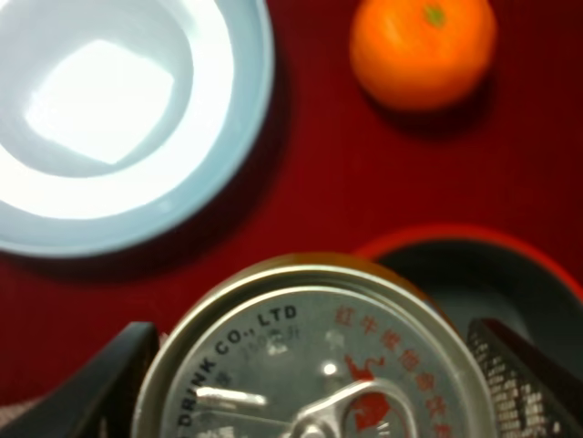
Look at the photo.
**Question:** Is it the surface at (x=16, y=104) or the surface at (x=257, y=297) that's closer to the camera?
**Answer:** The surface at (x=257, y=297)

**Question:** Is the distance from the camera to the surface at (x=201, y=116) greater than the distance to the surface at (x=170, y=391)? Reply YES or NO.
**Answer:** YES

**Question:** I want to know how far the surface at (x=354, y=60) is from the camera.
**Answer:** 305 millimetres

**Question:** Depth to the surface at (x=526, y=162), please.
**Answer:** 326 millimetres

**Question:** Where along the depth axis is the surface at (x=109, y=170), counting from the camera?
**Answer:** 310 millimetres

